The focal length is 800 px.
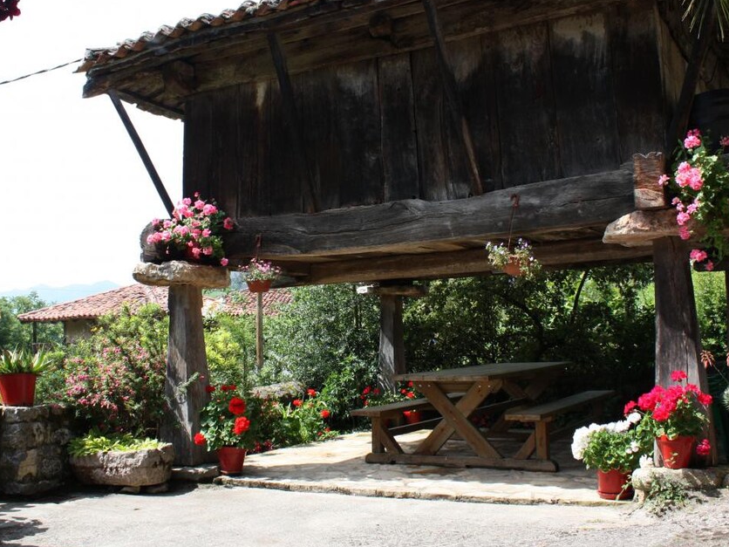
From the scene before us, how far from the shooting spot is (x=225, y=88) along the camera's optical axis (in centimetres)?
816

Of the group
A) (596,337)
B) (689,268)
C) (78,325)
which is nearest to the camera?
(689,268)

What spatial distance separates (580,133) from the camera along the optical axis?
248 inches

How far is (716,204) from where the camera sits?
5514 mm

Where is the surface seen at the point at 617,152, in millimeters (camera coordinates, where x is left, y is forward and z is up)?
(-1939, 6161, 930)

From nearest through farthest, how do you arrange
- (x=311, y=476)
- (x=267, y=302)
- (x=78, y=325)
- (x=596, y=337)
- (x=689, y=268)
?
(x=689, y=268)
(x=311, y=476)
(x=596, y=337)
(x=267, y=302)
(x=78, y=325)

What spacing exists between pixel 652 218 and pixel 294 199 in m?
3.35

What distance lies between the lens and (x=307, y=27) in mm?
7077

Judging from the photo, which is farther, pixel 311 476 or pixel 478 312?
pixel 478 312

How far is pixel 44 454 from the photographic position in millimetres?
7321

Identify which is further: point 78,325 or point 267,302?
point 78,325

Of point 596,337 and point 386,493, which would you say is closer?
point 386,493

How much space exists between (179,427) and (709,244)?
16.6 feet

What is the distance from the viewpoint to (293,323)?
1330cm

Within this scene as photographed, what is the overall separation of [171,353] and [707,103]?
5.39 metres

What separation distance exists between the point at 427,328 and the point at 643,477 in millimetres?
7015

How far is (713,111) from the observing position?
6165 mm

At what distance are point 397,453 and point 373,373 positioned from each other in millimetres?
4292

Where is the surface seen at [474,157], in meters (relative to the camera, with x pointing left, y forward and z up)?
(-0.90, 6.57, 0.95)

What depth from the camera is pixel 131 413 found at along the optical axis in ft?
25.7

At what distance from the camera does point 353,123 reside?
7.40 metres

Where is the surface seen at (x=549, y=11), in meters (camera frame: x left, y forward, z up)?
(-1.50, 6.44, 2.11)

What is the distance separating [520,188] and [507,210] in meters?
0.20
